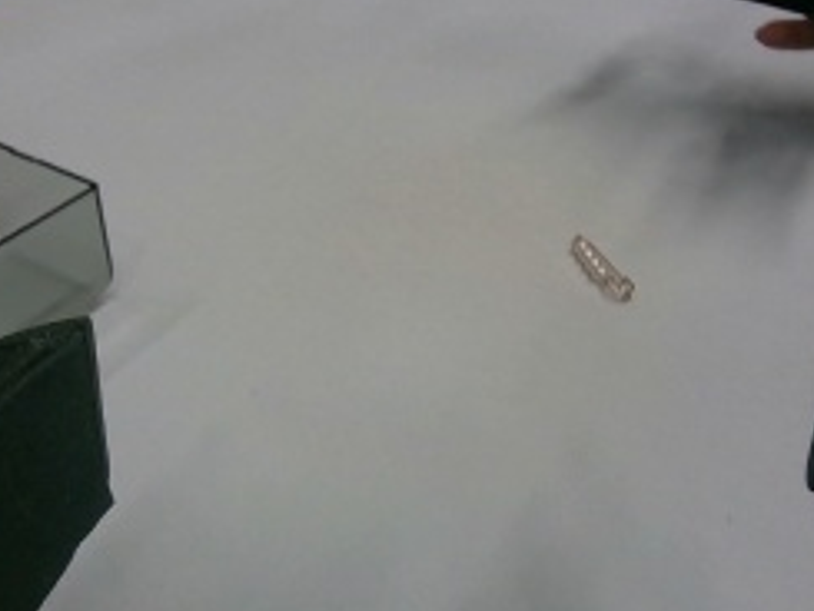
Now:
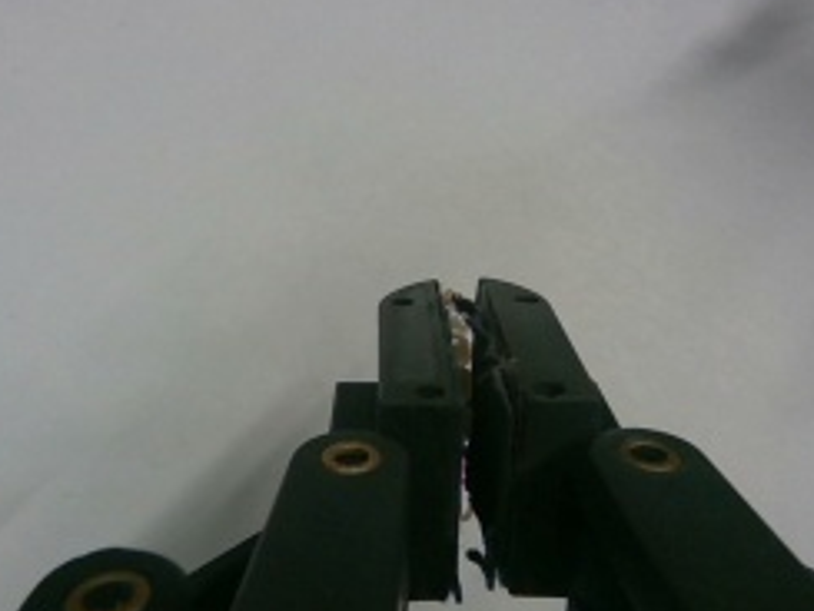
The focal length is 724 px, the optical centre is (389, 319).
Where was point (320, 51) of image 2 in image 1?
[317, 106]
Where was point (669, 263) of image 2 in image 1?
[554, 192]
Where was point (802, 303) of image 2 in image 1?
[640, 206]
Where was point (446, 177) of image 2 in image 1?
[409, 160]
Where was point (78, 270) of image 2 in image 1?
[190, 211]
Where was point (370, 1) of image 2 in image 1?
[344, 81]
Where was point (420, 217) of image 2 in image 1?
[396, 178]
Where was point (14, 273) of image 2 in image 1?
[151, 214]
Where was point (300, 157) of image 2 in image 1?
[316, 155]
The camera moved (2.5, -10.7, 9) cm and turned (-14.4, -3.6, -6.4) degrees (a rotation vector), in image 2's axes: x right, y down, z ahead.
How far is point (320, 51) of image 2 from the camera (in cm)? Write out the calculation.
Match in image 1: (317, 106)
Lens distortion: small
With the camera's turn undone = (317, 106) rotated by (14.4, 3.6, 6.4) degrees = (395, -116)
Parallax in y = -116 − 51 = -167 px
Pixels from centre = -116 − 319 = -435 px
Depth = (focal length × move down − pixels from centre × move ahead) / parallax = (724 × (-10.7) − (-435) × 9) / (-167) = (-7746.8 − (-3915)) / (-167) = -3831.8 / (-167) = 22.9 cm
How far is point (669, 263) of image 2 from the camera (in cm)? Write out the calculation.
Match in image 1: (554, 192)
Lens distortion: small
With the camera's turn undone = (554, 192) rotated by (14.4, 3.6, 6.4) degrees = (643, 12)
Parallax in y = 12 − 263 = -251 px
Pixels from centre = 12 − 319 = -307 px
Depth = (focal length × move down − pixels from centre × move ahead) / parallax = (724 × (-10.7) − (-307) × 9) / (-251) = (-7746.8 − (-2763)) / (-251) = -4983.8 / (-251) = 19.9 cm
